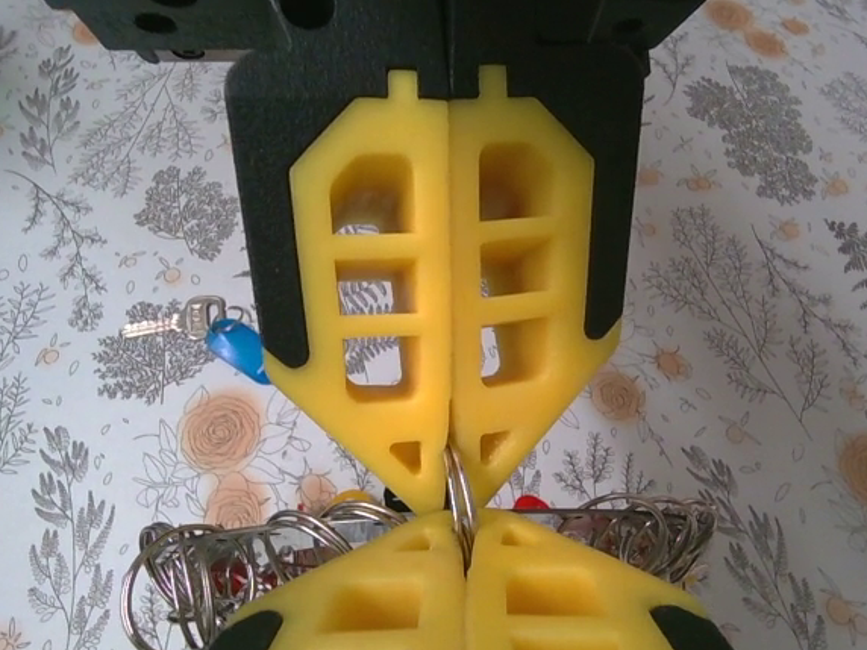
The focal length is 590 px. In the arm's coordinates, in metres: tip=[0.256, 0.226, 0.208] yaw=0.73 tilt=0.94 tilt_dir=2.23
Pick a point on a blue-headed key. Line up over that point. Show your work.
Blue-headed key: at (240, 349)
Spot straight below the gripper: (419, 601)
Error right in the image ≈ -0.095 m
Error up in the image ≈ 0.119 m
Image right, in the arm's axes = (cos(yaw), sin(yaw)) = (cos(0.73), sin(0.73)) = (0.745, 0.667)
Image up, in the arm's axes = (-sin(yaw), cos(yaw)) = (-0.667, 0.745)
Move = error right · image right + error up · image up = -0.095 · (0.745, 0.667) + 0.119 · (-0.667, 0.745) = (-0.150, 0.025) m
Target = tip + move = (0.256, 0.226) + (-0.150, 0.025) = (0.106, 0.251) m
Length of the move = √((-0.150)² + 0.025²) = 0.152 m
Lined up before the move (within 0.02 m)? 0.152 ≥ 0.02, so no
